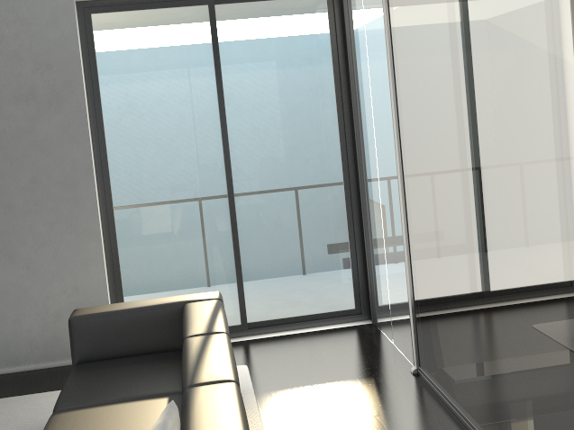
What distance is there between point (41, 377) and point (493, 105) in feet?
13.1

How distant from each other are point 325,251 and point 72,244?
1.95 meters

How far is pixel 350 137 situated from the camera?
628cm

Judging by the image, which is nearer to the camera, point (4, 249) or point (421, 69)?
point (421, 69)

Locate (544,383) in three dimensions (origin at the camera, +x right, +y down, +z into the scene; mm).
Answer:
(1019, 666, 3189)

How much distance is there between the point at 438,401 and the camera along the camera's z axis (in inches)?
183

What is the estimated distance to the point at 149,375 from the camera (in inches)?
173

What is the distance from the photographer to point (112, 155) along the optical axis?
19.9 feet

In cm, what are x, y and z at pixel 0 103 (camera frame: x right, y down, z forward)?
(-209, -81, 583)

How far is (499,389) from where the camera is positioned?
371cm

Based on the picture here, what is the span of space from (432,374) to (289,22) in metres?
2.91

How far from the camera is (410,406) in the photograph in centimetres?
463

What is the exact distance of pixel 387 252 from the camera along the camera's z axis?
5.62 m

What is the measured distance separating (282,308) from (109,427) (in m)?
2.81

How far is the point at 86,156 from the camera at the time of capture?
5.95 meters

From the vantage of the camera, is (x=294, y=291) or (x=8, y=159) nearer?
(x=8, y=159)

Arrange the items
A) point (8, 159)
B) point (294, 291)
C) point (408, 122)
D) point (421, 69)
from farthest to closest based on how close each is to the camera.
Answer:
point (294, 291) → point (8, 159) → point (408, 122) → point (421, 69)

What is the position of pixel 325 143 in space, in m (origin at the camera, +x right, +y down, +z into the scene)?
(0.31, -0.57, 6.29)

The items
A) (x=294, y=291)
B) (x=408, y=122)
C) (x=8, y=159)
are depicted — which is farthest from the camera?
(x=294, y=291)

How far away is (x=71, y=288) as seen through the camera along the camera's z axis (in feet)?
19.9

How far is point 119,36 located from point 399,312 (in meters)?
2.90

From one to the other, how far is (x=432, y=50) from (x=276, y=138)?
2.36 metres

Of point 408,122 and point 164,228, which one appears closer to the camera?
point 408,122
